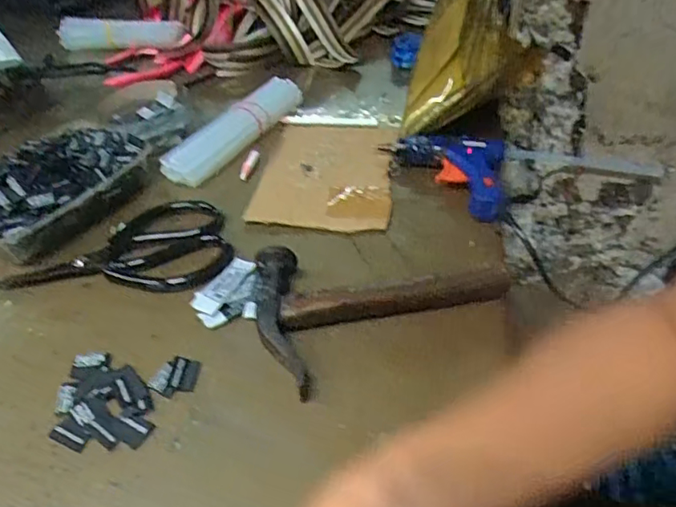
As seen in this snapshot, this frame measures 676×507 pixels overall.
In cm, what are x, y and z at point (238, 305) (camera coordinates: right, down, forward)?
(-7.5, 3.9, 41.9)

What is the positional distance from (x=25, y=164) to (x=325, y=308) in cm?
32.3

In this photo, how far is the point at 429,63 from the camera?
2.106 feet

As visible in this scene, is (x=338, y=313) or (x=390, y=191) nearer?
(x=338, y=313)

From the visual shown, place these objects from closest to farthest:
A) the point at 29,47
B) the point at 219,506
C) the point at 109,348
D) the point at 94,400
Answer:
1. the point at 219,506
2. the point at 94,400
3. the point at 109,348
4. the point at 29,47

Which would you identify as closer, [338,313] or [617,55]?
[338,313]

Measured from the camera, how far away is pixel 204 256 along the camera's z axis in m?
0.457

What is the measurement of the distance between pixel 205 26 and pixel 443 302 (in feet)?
1.980

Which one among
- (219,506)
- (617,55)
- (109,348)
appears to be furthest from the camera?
(617,55)

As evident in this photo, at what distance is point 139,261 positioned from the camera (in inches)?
18.52

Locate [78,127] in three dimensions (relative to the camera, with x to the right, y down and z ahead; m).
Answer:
(-0.271, -0.132, 0.578)

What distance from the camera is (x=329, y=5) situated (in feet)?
2.583

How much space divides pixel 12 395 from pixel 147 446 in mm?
113

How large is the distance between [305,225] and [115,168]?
0.192 m

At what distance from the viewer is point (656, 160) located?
513 millimetres

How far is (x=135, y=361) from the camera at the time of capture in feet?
1.267

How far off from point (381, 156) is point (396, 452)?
36.3 cm

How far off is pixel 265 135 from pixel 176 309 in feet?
0.855

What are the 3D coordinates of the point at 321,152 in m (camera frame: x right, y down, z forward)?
(-0.016, -0.103, 0.567)

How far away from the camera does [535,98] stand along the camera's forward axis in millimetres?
557

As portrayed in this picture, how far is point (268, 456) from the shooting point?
0.330 meters

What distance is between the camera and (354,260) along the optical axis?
0.457 metres

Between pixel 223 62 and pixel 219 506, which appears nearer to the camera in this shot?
pixel 219 506
